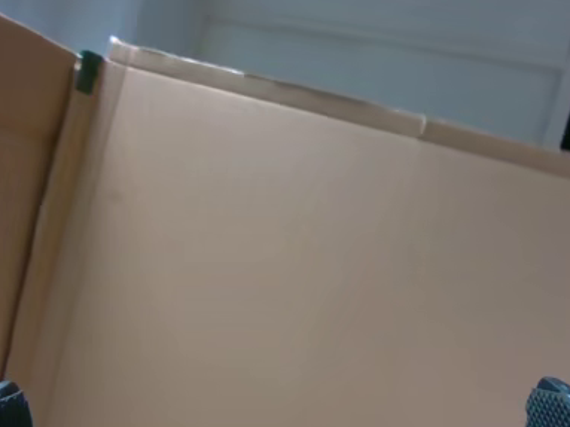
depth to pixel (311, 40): 230.8 cm
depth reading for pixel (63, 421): 79.1 cm
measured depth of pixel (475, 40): 209.6 cm
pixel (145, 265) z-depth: 76.2 cm
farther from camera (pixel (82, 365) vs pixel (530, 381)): pixel (82, 365)
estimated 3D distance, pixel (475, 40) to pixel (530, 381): 182.5 cm
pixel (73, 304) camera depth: 79.1 cm
